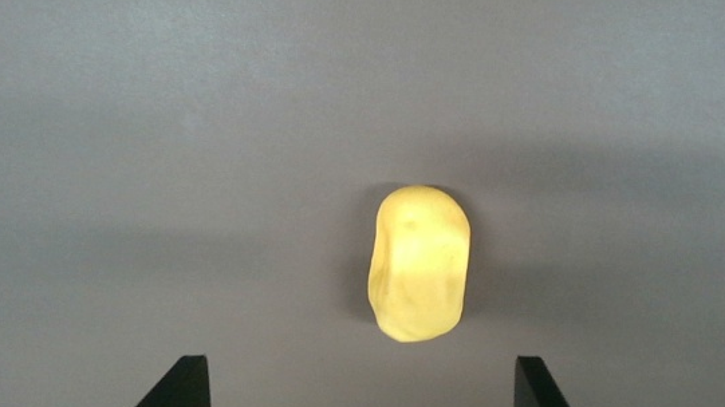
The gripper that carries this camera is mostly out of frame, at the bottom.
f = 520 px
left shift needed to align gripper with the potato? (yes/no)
No.
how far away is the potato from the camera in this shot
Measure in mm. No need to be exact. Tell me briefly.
290 millimeters.
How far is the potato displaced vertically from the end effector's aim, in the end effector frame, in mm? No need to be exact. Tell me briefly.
Around 14 millimeters up, I think.
